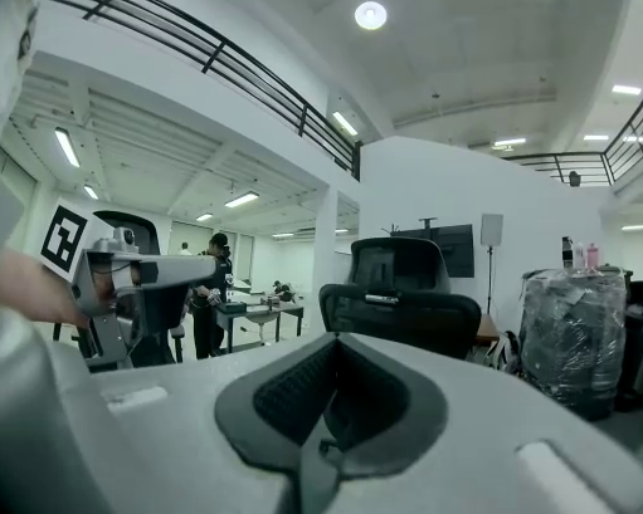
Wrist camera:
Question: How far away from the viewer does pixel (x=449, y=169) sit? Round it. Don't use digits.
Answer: Two hundred thirty-four centimetres

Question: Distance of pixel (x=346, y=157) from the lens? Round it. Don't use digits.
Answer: Three hundred forty centimetres

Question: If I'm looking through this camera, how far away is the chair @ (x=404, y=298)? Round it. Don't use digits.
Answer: Forty-seven centimetres

